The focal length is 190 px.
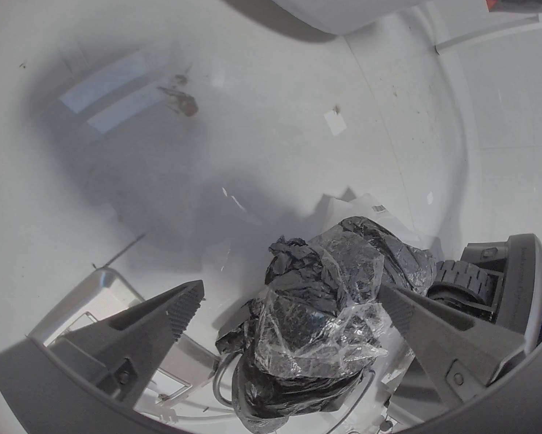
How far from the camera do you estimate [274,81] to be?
116 mm

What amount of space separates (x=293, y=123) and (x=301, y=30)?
97 millimetres

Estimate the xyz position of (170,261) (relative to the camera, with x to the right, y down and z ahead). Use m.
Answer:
(-0.059, 0.027, 0.105)

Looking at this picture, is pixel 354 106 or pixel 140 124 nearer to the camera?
pixel 140 124

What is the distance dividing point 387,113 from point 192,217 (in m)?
0.236

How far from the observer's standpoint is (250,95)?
110 millimetres

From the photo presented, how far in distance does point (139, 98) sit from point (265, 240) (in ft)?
0.390

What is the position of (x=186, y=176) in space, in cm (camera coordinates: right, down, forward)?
(-4.9, -2.2, 10.2)

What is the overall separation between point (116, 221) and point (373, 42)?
32.4cm

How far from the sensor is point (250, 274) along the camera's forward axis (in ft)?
0.422

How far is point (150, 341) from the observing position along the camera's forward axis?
57 mm

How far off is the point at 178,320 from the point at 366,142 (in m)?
0.206

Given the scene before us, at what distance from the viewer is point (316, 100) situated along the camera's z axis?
0.441 feet

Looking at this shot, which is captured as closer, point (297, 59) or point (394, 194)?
point (297, 59)

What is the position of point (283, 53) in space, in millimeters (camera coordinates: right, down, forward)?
(8, -127, 115)

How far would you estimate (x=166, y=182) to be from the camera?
0.321 ft

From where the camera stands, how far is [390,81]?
7.16 inches

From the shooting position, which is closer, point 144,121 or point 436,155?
point 144,121

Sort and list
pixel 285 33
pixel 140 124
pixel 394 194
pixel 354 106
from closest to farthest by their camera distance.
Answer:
pixel 140 124
pixel 285 33
pixel 354 106
pixel 394 194

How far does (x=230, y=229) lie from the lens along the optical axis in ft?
0.390

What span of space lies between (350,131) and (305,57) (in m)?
0.079

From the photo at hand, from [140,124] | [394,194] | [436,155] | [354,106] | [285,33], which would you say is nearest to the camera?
[140,124]

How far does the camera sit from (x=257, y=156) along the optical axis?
0.120m
